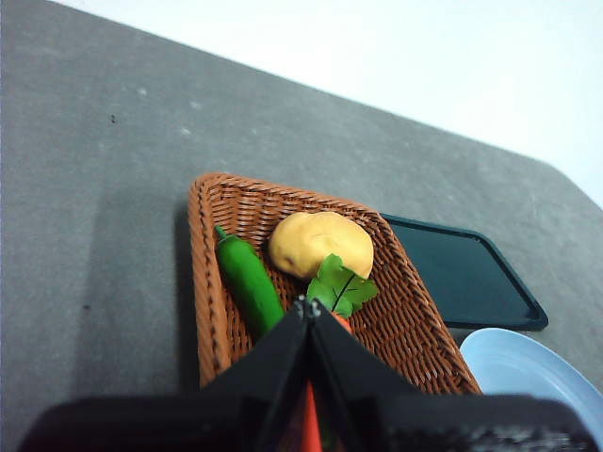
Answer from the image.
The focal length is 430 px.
Prompt: Is the target, the wicker basket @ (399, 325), left or right of where the fingers are? Format: JSON
Response: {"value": "right"}

Prompt: How far away from the viewer does the wicker basket sit (cm)? Format: JSON
Response: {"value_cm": 35.7}

Prompt: Robot, how far are your fingertips from the green pepper (cm)? Format: JSON
Response: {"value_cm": 18.6}

